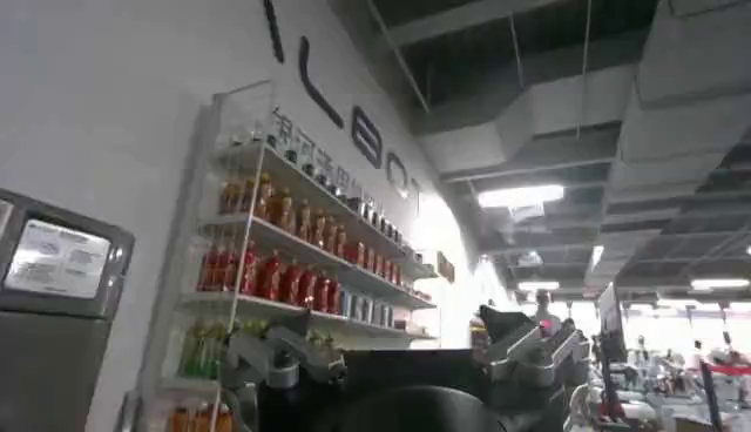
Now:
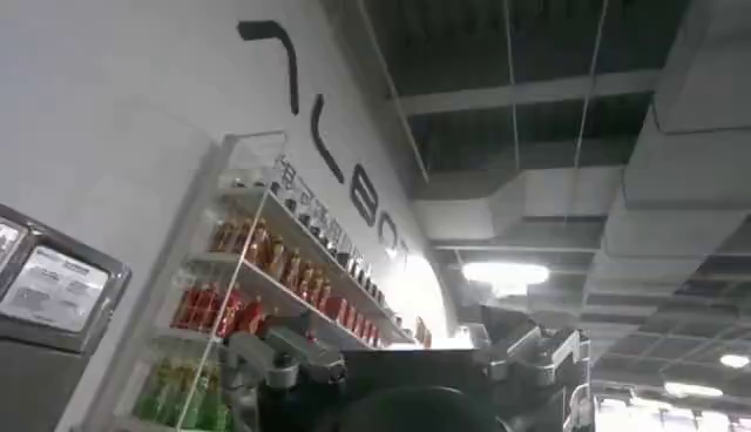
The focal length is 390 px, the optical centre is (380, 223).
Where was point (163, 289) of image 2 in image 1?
[183, 256]
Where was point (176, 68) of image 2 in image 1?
[147, 30]
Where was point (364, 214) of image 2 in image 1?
[369, 156]
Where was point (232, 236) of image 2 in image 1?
[238, 195]
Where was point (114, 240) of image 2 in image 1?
[125, 215]
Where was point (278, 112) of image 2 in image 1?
[262, 61]
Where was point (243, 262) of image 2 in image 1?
[253, 219]
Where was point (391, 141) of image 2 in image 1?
[386, 76]
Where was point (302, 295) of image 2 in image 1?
[318, 244]
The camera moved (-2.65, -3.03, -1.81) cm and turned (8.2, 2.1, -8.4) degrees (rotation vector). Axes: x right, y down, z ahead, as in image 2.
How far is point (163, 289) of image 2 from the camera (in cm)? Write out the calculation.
Match in image 1: (183, 256)
Lens distortion: small
With the camera's turn undone = (183, 256) rotated by (-8.2, -2.1, 8.4) degrees = (154, 283)
Parallax in x = 154 − 163 = -9 px, too small to triangulate
Depth ≈ 161.7 cm
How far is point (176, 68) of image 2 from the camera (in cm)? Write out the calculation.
Match in image 1: (147, 30)
Lens distortion: small
With the camera's turn undone = (147, 30) rotated by (-8.2, -2.1, 8.4) degrees = (169, 61)
Parallax in x = 169 − 176 = -7 px, too small to triangulate
Depth ≈ 181.9 cm
